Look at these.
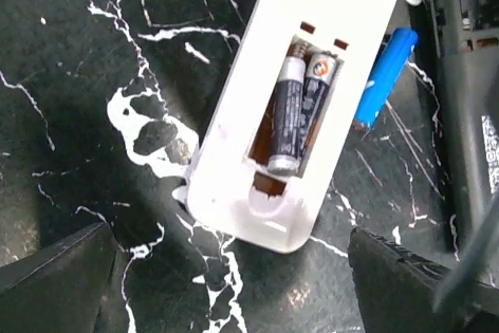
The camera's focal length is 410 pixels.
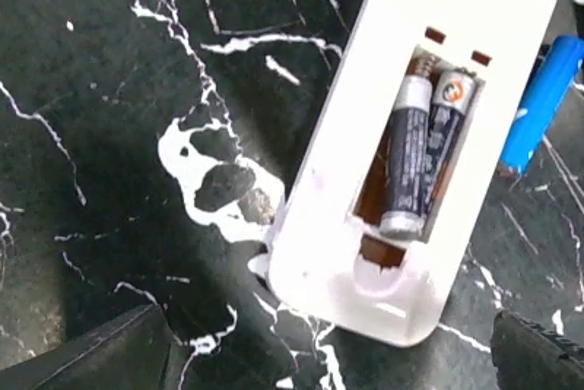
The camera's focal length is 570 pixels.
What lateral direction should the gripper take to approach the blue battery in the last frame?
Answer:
right
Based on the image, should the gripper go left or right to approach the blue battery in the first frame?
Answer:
right
